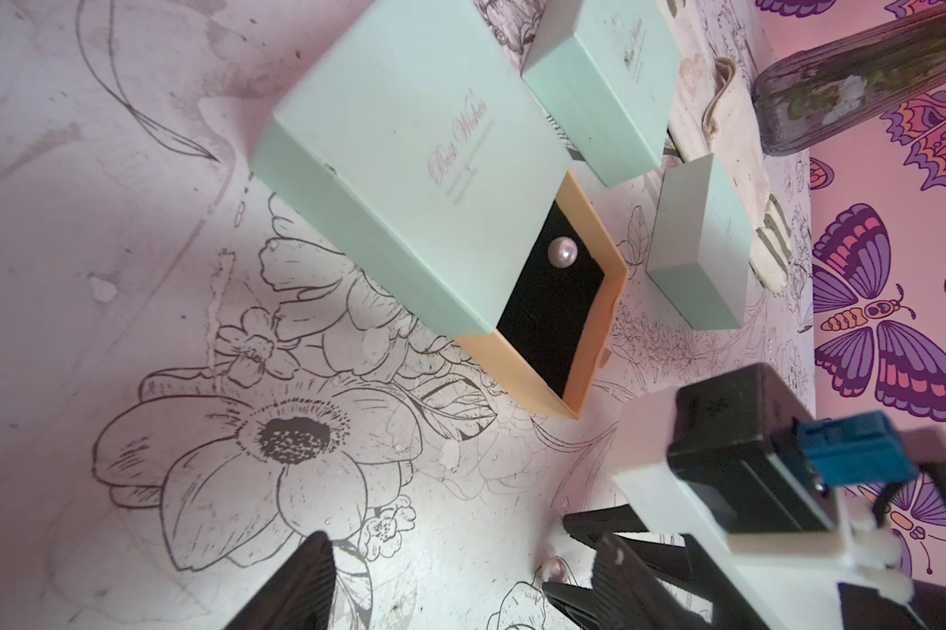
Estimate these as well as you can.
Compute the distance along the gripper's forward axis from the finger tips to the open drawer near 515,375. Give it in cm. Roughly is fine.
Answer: 8 cm.
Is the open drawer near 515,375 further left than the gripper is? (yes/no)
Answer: No.
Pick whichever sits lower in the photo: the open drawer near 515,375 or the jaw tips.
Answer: The jaw tips.
